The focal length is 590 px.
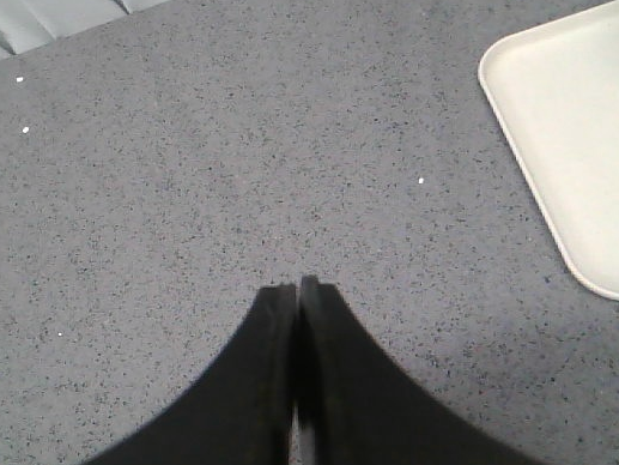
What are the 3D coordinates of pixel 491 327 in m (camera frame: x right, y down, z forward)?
(0.112, 0.058, 0.372)

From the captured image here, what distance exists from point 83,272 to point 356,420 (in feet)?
1.47

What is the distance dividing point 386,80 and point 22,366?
364mm

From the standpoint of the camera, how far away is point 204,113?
521 mm

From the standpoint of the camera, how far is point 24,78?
0.61 meters

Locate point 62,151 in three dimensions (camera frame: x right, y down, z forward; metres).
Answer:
(-0.234, -0.077, 0.550)

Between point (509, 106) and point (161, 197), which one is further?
point (161, 197)

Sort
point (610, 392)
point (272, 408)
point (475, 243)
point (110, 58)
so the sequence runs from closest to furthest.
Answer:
point (272, 408) < point (610, 392) < point (475, 243) < point (110, 58)

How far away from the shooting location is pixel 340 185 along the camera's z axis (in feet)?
1.47

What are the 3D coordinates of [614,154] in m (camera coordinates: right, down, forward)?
(0.204, -0.053, 0.397)

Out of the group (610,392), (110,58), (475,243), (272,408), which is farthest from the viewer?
(110,58)

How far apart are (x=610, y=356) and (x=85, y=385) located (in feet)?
1.14

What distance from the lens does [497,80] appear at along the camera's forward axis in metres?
0.45

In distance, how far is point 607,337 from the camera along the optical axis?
0.35 m

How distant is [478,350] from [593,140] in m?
0.17

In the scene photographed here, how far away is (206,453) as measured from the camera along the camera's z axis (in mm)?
65

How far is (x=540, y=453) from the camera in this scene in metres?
0.34

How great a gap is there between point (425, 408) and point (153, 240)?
42.2 centimetres

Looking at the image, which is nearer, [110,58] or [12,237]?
[12,237]

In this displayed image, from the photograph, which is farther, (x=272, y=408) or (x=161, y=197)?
(x=161, y=197)

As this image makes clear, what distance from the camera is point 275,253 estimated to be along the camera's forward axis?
437mm

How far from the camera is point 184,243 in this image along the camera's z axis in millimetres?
464

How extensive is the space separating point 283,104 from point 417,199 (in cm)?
15.3
